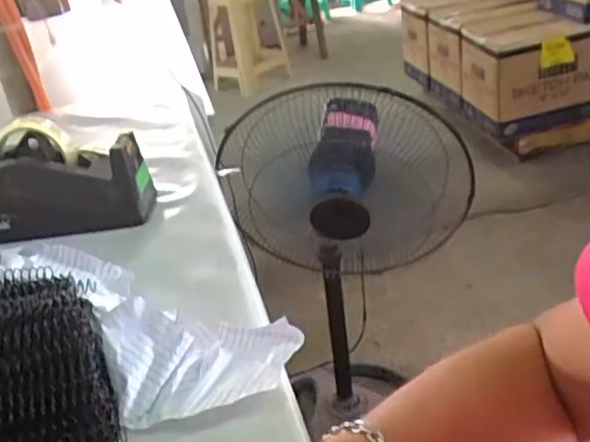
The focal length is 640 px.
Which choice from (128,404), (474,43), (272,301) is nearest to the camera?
(128,404)

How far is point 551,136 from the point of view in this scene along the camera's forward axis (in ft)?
7.10

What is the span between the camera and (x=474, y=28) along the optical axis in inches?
88.33

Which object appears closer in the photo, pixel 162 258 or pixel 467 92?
pixel 162 258

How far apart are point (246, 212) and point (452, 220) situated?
1.134 feet

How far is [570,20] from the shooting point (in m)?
1.98

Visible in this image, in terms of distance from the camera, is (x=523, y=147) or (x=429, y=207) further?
(x=523, y=147)

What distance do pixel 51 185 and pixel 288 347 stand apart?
13.41 inches

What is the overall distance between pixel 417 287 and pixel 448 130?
854 millimetres

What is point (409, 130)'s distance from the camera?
0.93 metres

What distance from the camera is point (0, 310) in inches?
17.97

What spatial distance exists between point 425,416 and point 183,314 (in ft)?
0.90

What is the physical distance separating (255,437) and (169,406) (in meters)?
0.06

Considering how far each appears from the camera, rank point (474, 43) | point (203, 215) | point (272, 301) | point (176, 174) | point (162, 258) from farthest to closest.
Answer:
point (474, 43), point (272, 301), point (176, 174), point (203, 215), point (162, 258)

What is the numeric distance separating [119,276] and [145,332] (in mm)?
98

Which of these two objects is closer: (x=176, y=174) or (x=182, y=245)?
(x=182, y=245)

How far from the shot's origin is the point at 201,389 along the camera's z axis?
0.44m

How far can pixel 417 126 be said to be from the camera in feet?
3.06

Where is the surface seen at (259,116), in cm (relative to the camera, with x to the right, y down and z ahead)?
(-5.3, -15.7, 96.4)

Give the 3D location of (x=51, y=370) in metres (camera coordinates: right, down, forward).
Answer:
(-0.156, 0.096, 0.408)

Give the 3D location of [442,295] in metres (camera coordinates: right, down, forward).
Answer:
(0.406, 0.205, 1.770)

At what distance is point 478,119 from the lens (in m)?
2.28

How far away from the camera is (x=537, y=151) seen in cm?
221.6
